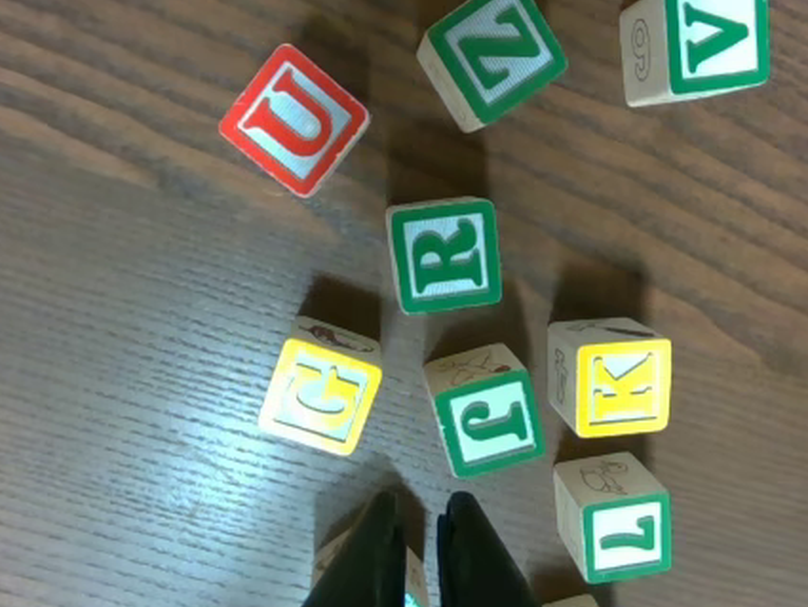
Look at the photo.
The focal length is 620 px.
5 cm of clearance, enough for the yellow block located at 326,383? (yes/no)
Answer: Yes
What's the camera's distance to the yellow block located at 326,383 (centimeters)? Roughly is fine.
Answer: 18 cm
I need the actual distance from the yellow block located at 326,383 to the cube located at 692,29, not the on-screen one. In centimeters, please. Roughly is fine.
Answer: 14 cm
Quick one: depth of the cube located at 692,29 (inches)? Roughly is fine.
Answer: 7 in
